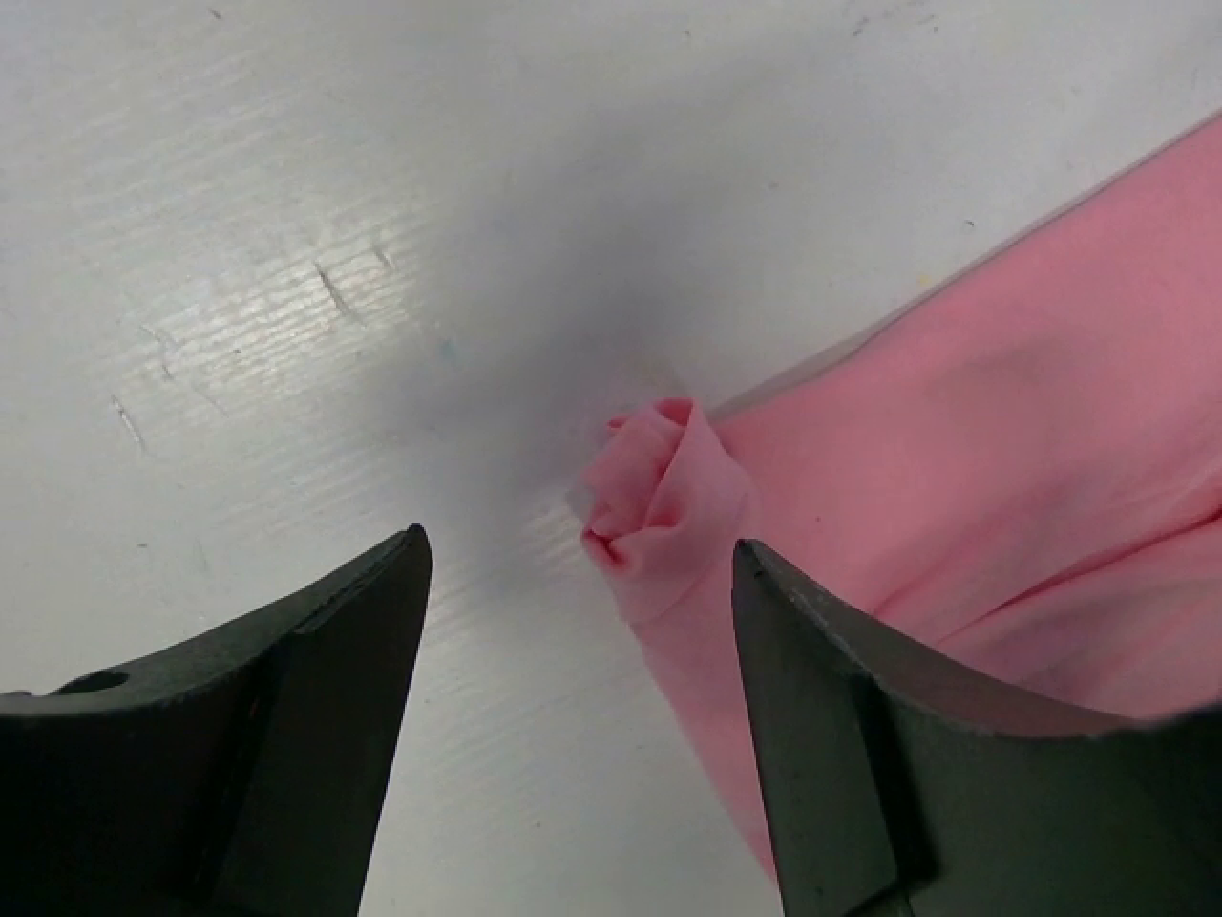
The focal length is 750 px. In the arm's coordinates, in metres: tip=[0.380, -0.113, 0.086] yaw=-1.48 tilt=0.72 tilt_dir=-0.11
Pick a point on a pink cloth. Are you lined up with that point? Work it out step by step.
Pink cloth: pixel (659, 497)
Going straight down, the gripper lands at: (545, 477)
Offset right in the picture: about 0.033 m
Offset up in the picture: about -0.005 m
Picture right, in the arm's axes = (cos(yaw), sin(yaw)) = (cos(-1.48), sin(-1.48)) = (0.091, -0.996)
Picture up, in the arm's axes = (-sin(yaw), cos(yaw)) = (0.996, 0.091)
Move = offset right * picture right + offset up * picture up = 0.033 * (0.091, -0.996) + (-0.005) * (0.996, 0.091) = (-0.002, -0.033) m
Goal = tip + move = (0.380, -0.113) + (-0.002, -0.033) = (0.378, -0.146) m
Distance to move = sqrt((-0.002)^2 + (-0.033)^2) = 0.033 m
Lined up (within 0.02 m)? 0.033 >= 0.02, so no
